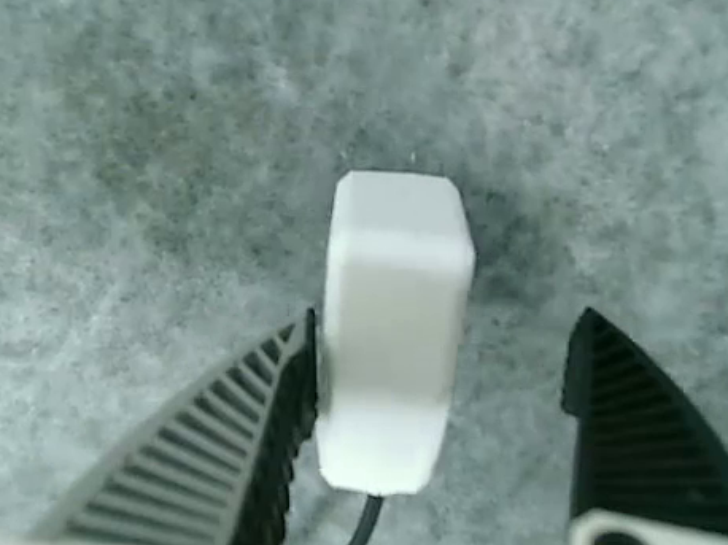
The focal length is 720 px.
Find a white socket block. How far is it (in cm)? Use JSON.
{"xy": [391, 312], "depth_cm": 10.5}
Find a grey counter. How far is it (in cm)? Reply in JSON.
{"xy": [123, 24], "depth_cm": 11.8}
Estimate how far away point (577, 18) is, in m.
0.112
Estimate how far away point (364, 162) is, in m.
0.124
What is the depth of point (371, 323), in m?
0.106
